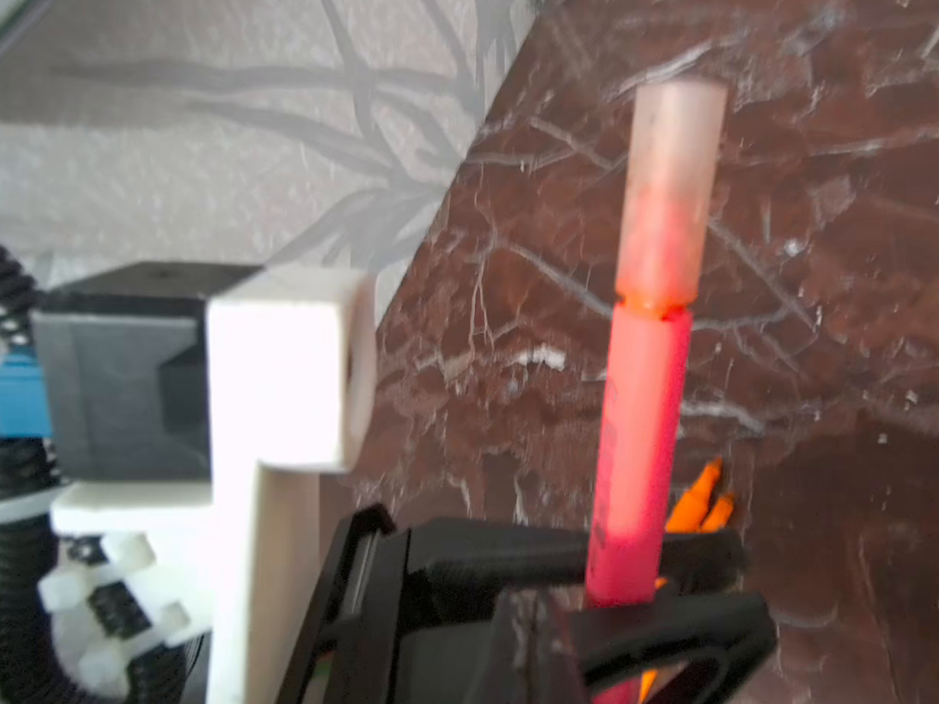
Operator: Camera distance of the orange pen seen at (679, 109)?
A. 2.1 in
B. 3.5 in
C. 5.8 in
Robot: B
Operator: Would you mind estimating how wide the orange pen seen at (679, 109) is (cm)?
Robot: 1.4 cm.
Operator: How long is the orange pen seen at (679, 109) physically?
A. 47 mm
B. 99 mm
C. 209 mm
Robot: B
